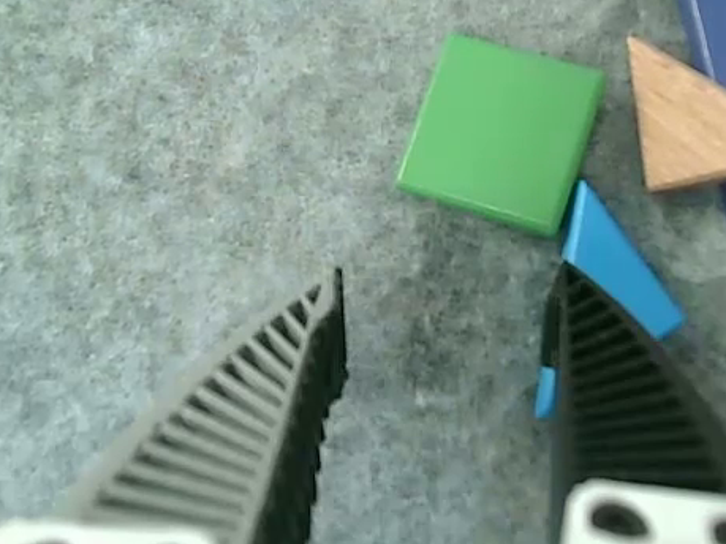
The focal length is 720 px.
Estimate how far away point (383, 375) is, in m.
0.138
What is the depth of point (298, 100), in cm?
15.0
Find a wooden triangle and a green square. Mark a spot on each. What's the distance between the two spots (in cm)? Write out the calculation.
Wooden triangle: at (704, 133), depth ~ 12.7 cm
Green square: at (502, 133), depth ~ 13.6 cm
Offset in the image plane ~ 3.4 cm
Depth offset = 13.6 - 12.7 = 0.9 cm
Straight-line distance = sqrt(offset in the image plane**2 + depth offset**2) = sqrt(3.4**2 + 0.9**2) = 3.5 cm
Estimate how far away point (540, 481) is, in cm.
13.2
